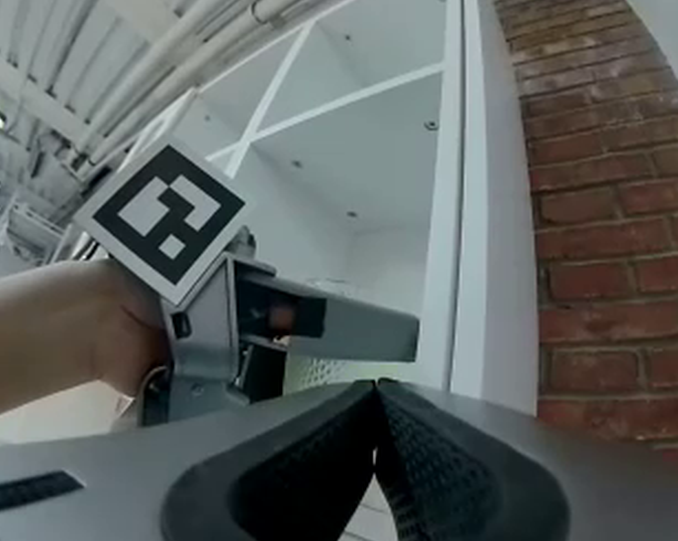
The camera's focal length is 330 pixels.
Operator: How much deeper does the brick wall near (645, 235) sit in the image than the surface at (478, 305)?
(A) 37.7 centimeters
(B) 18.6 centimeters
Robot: (B) 18.6 centimeters
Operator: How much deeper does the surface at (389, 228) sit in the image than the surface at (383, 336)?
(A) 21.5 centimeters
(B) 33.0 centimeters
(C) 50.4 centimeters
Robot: (B) 33.0 centimeters
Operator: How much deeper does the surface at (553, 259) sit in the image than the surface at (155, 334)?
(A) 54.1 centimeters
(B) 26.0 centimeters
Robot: (B) 26.0 centimeters
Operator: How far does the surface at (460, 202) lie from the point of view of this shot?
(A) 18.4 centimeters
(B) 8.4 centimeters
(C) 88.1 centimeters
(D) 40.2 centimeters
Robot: (A) 18.4 centimeters
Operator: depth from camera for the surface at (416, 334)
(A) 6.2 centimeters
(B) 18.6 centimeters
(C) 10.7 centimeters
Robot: (B) 18.6 centimeters
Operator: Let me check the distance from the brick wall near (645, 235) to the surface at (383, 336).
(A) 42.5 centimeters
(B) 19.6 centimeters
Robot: (A) 42.5 centimeters
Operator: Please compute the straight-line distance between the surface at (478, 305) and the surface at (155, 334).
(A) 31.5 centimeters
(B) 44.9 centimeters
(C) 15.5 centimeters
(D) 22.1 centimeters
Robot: (C) 15.5 centimeters
